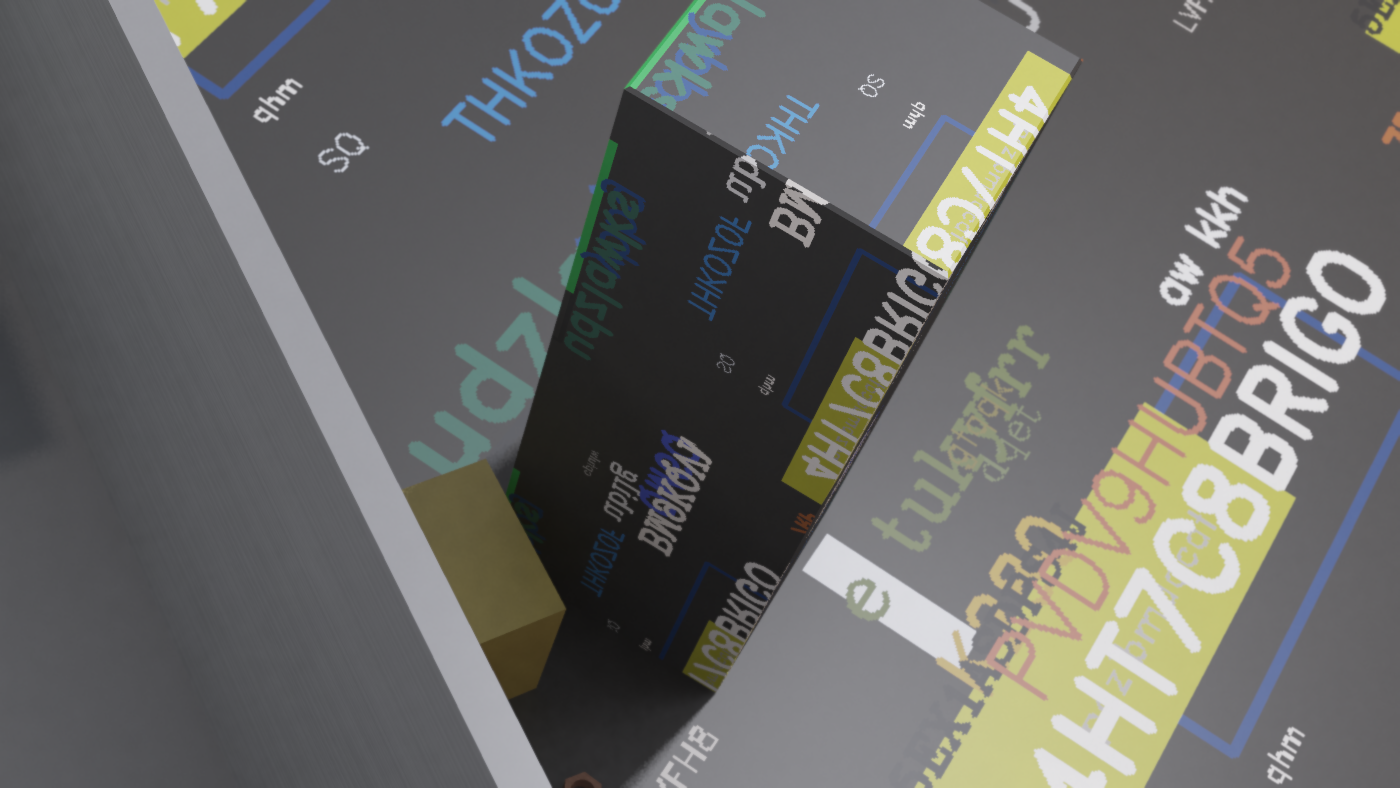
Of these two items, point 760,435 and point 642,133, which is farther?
point 760,435

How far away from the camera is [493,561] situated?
54.6 cm

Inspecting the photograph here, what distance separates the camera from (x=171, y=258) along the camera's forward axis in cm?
42.2

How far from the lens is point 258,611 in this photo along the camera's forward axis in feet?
1.502

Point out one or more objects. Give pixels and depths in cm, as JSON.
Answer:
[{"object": "box", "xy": [760, 294], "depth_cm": 45.5}]

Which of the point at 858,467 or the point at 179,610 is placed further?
the point at 858,467

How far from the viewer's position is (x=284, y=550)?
0.417 meters

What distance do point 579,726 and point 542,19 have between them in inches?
9.62

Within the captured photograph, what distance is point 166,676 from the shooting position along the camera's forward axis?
0.563 metres

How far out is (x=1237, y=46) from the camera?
76.7 cm

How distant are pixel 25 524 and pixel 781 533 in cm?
20.6

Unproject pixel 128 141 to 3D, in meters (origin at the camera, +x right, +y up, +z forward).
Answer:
(-0.111, 0.049, 0.423)

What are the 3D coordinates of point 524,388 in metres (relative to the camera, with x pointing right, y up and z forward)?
(-0.051, 0.002, 0.634)

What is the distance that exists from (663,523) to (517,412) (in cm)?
10.0

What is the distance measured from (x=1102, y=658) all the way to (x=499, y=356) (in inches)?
7.73

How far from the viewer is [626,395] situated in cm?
50.9

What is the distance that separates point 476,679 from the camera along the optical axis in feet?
1.139

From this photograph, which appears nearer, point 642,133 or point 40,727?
point 642,133
